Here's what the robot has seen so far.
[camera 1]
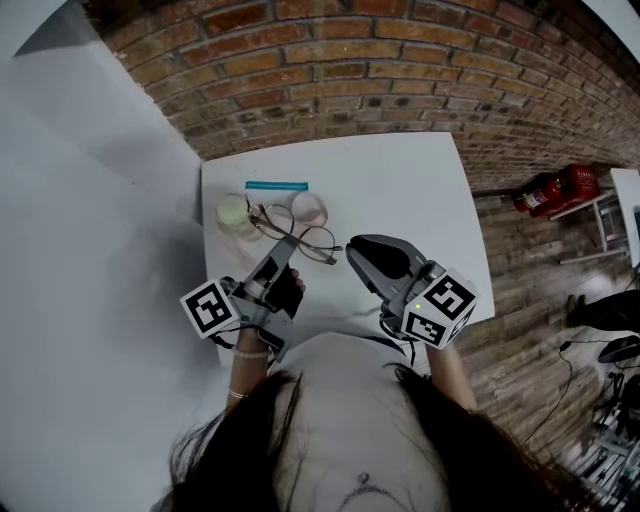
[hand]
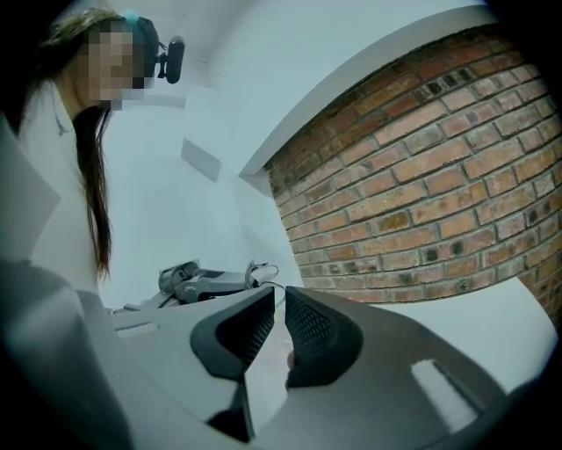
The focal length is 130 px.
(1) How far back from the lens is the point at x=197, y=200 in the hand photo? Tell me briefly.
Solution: Maybe 47.8 cm.
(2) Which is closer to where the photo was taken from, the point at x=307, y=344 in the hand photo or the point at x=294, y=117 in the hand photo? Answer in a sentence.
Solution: The closer one is the point at x=307, y=344 in the hand photo.
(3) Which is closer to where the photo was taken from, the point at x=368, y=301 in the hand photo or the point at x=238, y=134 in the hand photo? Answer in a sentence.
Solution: Pretty sure it's the point at x=368, y=301 in the hand photo.
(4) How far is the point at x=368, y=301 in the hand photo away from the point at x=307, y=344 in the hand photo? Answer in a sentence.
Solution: The distance is about 47.2 cm.
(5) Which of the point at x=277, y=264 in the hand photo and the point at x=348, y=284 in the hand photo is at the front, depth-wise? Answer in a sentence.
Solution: That would be the point at x=348, y=284 in the hand photo.
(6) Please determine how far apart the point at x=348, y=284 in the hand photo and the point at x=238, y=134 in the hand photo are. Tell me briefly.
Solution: 74.5 cm or so.
